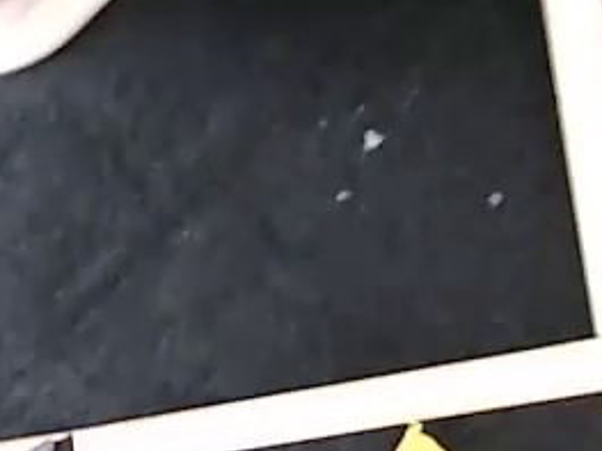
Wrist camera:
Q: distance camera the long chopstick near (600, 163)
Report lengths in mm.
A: 124 millimeters
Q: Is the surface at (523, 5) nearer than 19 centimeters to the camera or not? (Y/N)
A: Y
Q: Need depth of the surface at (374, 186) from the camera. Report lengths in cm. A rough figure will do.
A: 13 centimeters
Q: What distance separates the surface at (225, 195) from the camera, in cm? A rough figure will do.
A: 13 centimeters
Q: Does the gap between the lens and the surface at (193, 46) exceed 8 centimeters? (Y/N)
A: Y
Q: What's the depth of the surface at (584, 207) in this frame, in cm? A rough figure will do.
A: 12 centimeters
